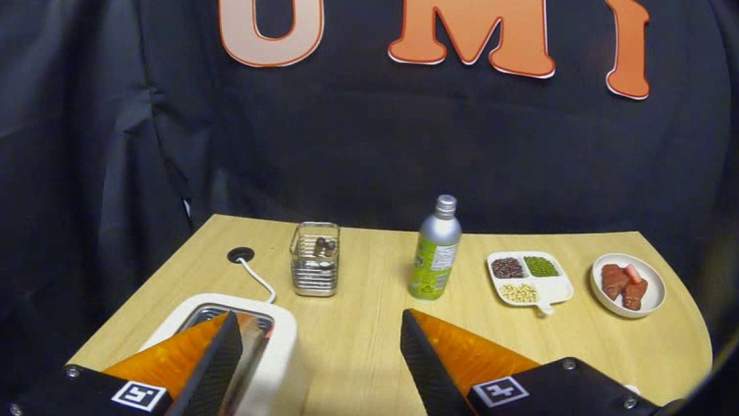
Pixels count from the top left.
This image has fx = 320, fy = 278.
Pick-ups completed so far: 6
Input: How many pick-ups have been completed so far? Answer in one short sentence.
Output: So far, 6 pick-ups have been completed.
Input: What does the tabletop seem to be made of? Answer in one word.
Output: Wood
Input: At what distance from the camera does the spot at <274, 390> appear?
Output: Estimated at 0.199 m.
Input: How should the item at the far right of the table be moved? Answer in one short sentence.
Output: Keep it level so that its contents don't fall out.
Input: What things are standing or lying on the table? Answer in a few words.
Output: White appliance, wire basket, bottle, divided tray, bowl.
